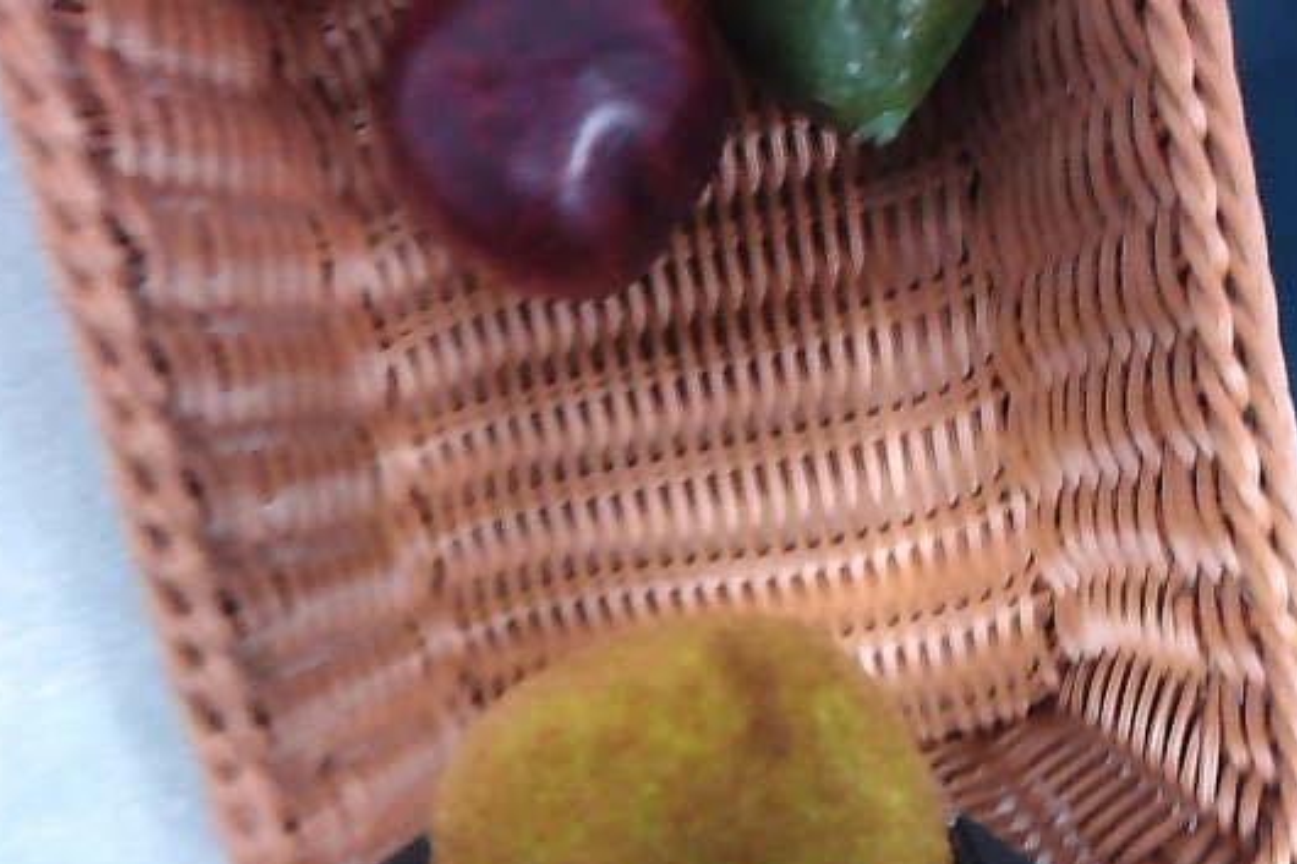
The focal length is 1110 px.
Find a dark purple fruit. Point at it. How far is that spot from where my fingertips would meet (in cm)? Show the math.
Where the fingertips would meet: at (715, 854), depth: about 12.3 cm
Dark purple fruit: at (554, 123), depth: about 18.1 cm
Forward = object depth - fingertip depth = 18.1 - 12.3 = 5.8 cm
Right of the fingertips: about -2.6 cm
Down from the fingertips: about -10.5 cm
Straight-line distance = sqrt(forward^2 + right^2 + down^2) = sqrt(5.8^2 + (-2.6)^2 + (-10.5)^2) = 12.3 cm
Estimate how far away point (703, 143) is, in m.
0.199
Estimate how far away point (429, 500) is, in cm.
24.6
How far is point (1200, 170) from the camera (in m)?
0.177
